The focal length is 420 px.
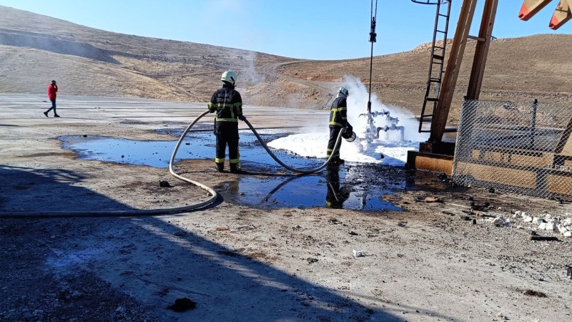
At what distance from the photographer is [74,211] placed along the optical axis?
16.9ft

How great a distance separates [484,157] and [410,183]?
1.66m

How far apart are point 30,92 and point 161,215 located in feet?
139

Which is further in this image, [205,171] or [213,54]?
[213,54]

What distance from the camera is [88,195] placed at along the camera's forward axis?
6098 millimetres

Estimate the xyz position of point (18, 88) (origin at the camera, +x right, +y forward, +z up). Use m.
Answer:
(-25.98, 41.22, 7.04)

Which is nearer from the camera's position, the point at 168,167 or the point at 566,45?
the point at 168,167

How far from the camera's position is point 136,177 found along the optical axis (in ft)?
24.9

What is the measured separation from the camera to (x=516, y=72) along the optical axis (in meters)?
44.9

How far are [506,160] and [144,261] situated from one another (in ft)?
23.9

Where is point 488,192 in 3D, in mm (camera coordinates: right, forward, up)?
(3569, 7480, -560)

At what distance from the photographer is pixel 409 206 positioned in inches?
250

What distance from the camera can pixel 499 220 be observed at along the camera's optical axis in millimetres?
5449

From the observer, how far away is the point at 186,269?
3.74 meters

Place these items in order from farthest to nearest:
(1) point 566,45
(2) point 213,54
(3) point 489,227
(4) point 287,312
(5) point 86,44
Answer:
(2) point 213,54
(5) point 86,44
(1) point 566,45
(3) point 489,227
(4) point 287,312

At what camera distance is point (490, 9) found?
350 inches

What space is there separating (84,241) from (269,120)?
19258mm

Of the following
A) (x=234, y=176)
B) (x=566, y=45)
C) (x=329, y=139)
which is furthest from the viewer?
(x=566, y=45)

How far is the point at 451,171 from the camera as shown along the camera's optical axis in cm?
881

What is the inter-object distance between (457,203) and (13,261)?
5.81 meters

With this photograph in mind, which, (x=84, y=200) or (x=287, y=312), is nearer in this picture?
(x=287, y=312)

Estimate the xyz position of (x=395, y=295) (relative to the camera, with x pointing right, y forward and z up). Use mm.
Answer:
(876, 3391, -1070)

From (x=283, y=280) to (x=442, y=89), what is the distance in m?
7.19
